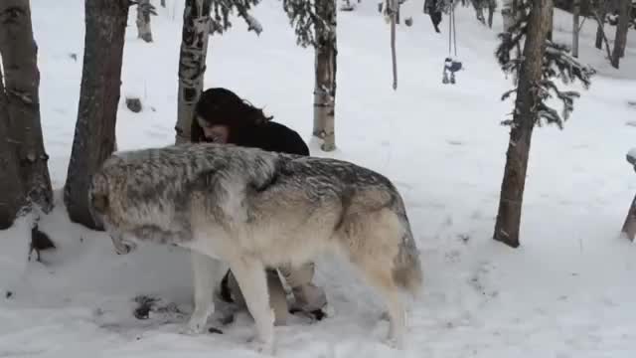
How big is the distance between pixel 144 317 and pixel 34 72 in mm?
2367

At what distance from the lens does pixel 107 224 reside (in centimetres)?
429

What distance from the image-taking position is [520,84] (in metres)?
6.38

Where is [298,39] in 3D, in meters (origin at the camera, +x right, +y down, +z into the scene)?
(-0.29, -2.10, 10.34)

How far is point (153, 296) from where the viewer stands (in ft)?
17.0

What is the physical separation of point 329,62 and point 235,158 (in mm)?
7753

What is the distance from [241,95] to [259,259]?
1323cm

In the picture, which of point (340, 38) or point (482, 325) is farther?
point (340, 38)

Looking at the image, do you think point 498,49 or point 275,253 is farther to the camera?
point 498,49

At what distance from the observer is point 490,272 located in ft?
20.5

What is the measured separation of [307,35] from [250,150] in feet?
18.7

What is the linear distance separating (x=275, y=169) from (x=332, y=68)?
7656mm

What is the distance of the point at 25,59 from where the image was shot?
5.65 meters

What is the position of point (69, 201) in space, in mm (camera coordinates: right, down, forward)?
(-2068, 186, 5719)

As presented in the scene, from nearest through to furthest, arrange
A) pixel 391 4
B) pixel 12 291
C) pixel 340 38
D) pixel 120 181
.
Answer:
pixel 120 181 → pixel 12 291 → pixel 391 4 → pixel 340 38

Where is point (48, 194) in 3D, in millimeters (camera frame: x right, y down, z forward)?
(-2249, 128, 5738)

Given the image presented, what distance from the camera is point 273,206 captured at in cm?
429

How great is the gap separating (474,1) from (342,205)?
489 centimetres

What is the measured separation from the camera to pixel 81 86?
219 inches

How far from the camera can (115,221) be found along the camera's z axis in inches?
167

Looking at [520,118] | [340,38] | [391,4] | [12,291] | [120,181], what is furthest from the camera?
[340,38]

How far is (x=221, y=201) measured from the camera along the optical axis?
13.8ft

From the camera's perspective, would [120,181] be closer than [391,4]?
Yes
